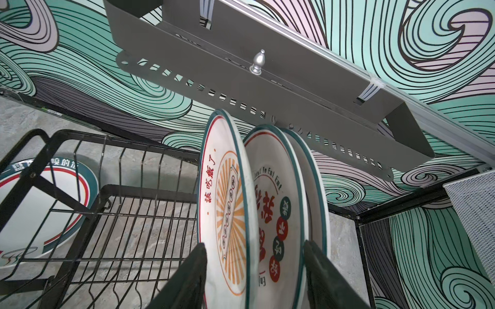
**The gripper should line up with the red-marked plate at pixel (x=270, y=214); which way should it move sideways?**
Right.

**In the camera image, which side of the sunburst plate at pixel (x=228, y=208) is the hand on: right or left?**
Right.

